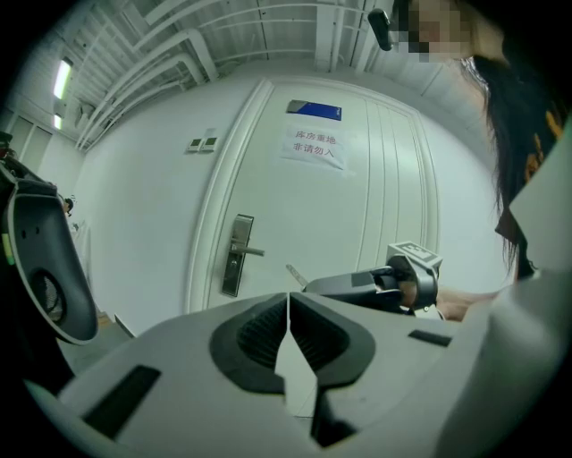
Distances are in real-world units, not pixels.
Straight-line distance, point (380, 117) to point (287, 229): 0.810 metres.
In this image, the depth of point (281, 145) is roughly 0.542 metres.
From where the picture was taken, point (287, 229) is about 0.502 metres away.
